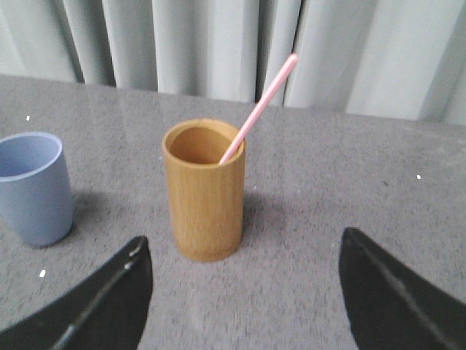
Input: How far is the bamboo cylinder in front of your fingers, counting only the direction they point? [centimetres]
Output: 20.9 centimetres.
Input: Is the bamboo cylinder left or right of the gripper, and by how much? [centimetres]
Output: Left: 3.8 centimetres.
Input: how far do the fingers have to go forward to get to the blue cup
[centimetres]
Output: 23.0 centimetres.
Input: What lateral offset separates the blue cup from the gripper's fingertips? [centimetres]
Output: Left: 20.4 centimetres.
